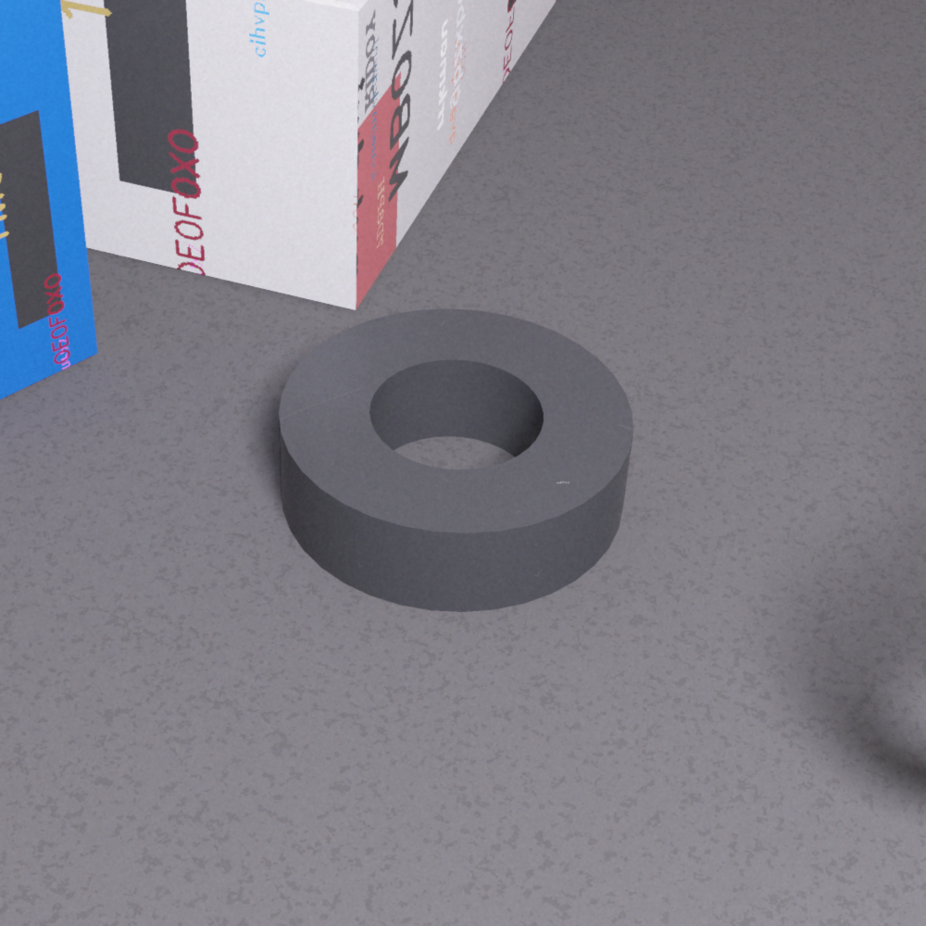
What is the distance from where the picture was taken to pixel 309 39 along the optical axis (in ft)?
1.150

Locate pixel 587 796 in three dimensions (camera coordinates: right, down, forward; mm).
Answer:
(20, 54, 292)

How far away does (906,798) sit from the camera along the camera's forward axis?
295 millimetres

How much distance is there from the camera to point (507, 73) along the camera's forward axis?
0.469 meters

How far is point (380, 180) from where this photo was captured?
38.3cm

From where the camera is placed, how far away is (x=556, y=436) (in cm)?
33.1

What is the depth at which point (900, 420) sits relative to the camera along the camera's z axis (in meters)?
0.369

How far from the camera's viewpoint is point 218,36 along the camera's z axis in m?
0.357

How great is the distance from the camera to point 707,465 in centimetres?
35.6

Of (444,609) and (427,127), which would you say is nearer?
(444,609)

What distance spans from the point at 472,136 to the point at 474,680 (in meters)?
0.180

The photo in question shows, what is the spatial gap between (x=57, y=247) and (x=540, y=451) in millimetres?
103

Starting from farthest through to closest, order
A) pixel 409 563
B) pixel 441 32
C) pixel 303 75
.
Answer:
pixel 441 32 → pixel 303 75 → pixel 409 563

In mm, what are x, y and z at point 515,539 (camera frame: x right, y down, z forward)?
(9, 13, 313)

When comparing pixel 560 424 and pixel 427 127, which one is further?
pixel 427 127

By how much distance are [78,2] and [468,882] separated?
0.633ft

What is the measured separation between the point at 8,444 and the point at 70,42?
8.4 centimetres

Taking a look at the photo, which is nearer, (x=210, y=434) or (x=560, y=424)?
(x=560, y=424)

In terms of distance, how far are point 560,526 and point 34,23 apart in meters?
0.128

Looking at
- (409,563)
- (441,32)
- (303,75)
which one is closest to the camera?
(409,563)

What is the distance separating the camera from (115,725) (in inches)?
11.77

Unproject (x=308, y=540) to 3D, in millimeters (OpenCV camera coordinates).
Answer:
(-28, 14, 329)

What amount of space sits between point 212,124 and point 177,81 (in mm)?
11
